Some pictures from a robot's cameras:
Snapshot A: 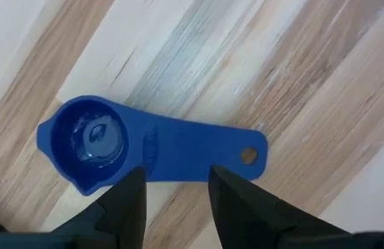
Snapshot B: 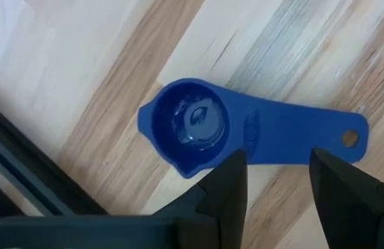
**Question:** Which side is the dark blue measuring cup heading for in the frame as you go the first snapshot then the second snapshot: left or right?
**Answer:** Right.

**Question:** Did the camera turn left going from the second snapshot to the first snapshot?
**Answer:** No.

